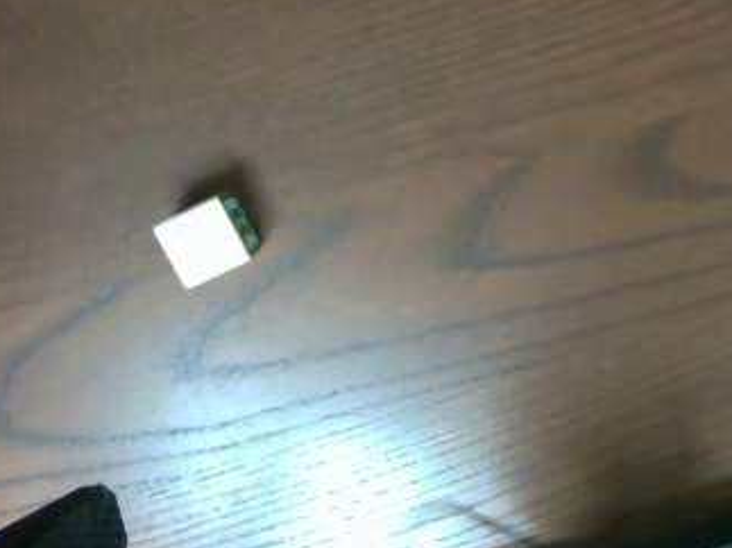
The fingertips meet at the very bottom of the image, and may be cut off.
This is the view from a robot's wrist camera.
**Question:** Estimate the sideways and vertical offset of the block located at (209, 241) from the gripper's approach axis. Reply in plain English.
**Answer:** Aligning the claw with the block located at (209, 241) in the gripper's frame takes 11.1 centimetres left and 4.5 centimetres down.

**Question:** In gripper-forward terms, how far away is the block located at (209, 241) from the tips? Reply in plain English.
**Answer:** Measured along the approach axis, the fingertips are short of the block located at (209, 241) by 21.2 centimetres.

